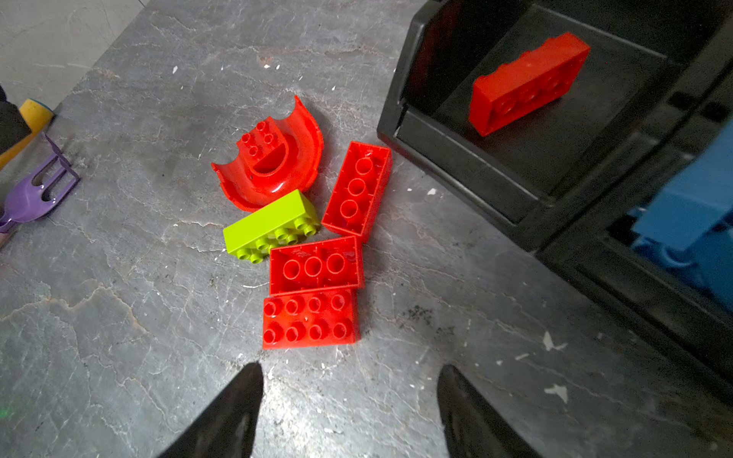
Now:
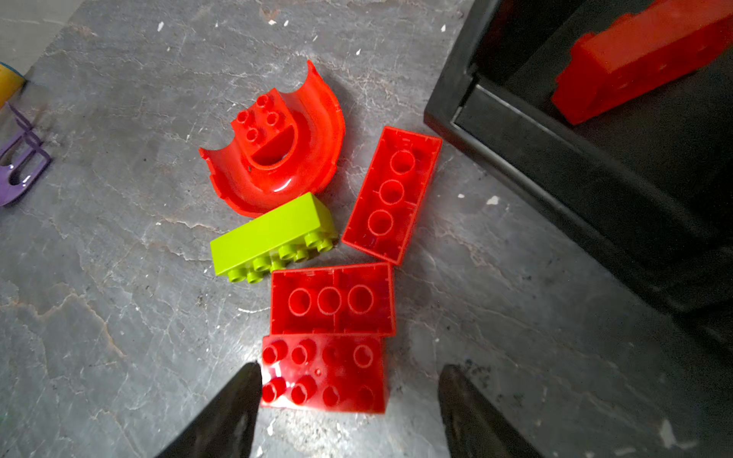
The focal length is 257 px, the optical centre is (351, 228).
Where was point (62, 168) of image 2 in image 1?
[89, 186]
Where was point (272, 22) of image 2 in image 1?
[266, 66]
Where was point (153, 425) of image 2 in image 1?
[173, 384]
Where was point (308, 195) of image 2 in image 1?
[296, 191]
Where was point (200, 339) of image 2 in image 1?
[212, 312]
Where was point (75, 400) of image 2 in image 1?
[104, 373]
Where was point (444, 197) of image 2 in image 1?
[398, 191]
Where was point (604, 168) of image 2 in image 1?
[482, 160]
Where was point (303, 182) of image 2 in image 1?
[292, 184]
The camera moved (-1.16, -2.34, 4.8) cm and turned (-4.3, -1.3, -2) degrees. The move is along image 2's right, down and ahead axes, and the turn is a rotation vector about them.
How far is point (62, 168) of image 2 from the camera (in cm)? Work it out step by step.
Match in image 1: (89, 186)
Lens distortion: small
Without the rotation = (89, 186) rotated by (4.3, 1.3, 2) degrees = (98, 158)
Disparity in x = 98 - 62 = 36 px
Pixels from centre = 98 - 351 = -253 px
Depth = (focal length * move right - pixels from centre * move ahead) / disparity = (257 * (-1.16) - (-253) * 4.8) / 36 = (-298.12 - (-1214.4)) / 36 = 916.28 / 36 = 25.5 cm
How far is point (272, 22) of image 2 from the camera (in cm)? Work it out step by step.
Match in image 1: (266, 66)
Lens distortion: small, but non-square pixels can throw off triangulation
Depth ~ 21.1 cm
